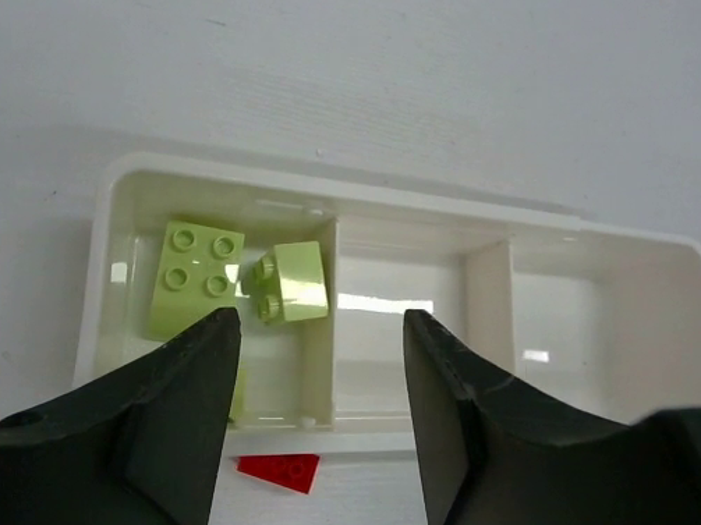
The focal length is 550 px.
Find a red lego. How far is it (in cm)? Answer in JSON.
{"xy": [278, 472], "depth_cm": 22.5}
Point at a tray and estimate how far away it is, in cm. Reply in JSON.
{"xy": [403, 197], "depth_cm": 21.5}
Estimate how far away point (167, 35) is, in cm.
25.8
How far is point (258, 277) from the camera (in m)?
0.23
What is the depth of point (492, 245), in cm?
26.5
